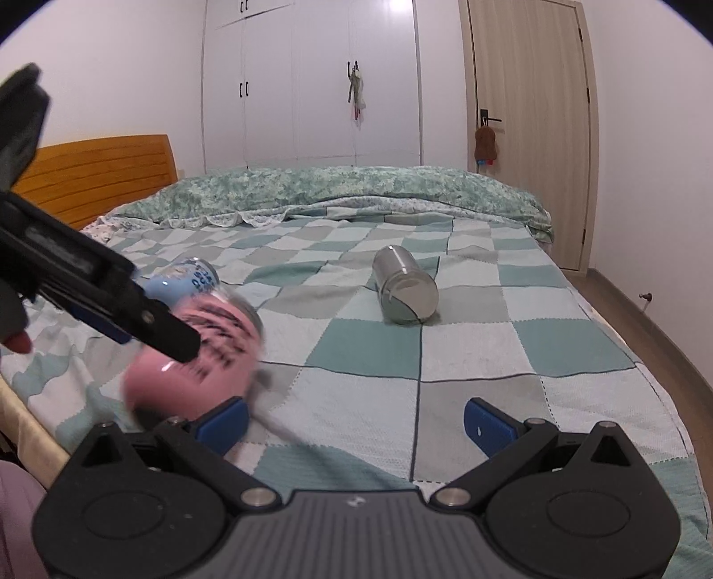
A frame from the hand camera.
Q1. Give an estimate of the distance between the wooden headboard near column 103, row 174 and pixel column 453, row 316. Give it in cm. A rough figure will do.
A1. about 204 centimeters

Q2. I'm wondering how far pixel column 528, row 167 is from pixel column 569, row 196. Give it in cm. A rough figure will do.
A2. about 35 centimeters

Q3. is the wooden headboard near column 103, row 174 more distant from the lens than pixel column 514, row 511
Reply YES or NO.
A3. YES

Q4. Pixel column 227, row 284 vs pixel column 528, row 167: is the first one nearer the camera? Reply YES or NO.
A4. YES

